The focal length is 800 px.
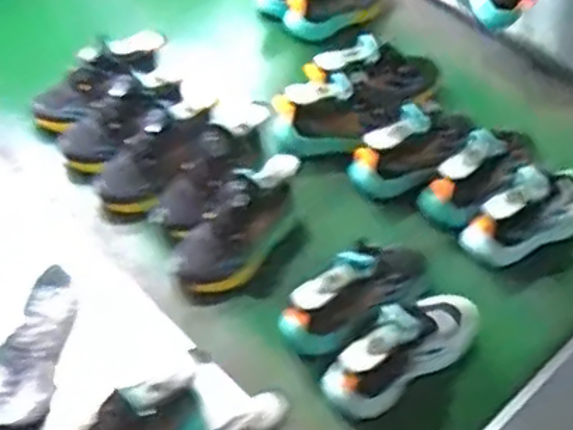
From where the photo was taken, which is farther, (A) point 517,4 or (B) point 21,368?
(A) point 517,4

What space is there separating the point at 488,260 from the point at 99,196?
527 millimetres

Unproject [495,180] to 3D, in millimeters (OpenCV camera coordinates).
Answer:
(270, -44, 1101)

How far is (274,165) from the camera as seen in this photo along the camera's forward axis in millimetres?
1042

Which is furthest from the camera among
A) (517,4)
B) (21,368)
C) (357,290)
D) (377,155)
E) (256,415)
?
(517,4)

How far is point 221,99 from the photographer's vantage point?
109.8 cm

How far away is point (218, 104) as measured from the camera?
1.09 meters

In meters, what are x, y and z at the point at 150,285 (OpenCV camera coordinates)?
(-0.171, 0.090, 1.000)

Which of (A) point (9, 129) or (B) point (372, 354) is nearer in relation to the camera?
(B) point (372, 354)

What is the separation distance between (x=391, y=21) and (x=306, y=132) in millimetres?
310

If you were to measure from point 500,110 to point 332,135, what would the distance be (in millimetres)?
248

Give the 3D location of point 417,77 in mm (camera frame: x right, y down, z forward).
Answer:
(199, -211, 1287)

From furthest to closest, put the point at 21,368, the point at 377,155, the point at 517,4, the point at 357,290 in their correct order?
the point at 517,4 > the point at 377,155 > the point at 357,290 > the point at 21,368

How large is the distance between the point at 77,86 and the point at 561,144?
2.271ft

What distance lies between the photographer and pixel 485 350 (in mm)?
987

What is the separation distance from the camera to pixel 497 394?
944 mm

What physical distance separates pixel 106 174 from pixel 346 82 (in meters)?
0.36

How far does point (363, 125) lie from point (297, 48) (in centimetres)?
26.5

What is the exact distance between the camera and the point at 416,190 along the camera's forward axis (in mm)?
1133

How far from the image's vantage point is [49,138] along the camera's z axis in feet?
3.72

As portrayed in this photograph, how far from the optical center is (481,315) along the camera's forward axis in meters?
1.02

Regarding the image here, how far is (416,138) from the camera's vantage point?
3.688ft

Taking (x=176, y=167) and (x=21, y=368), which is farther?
(x=176, y=167)
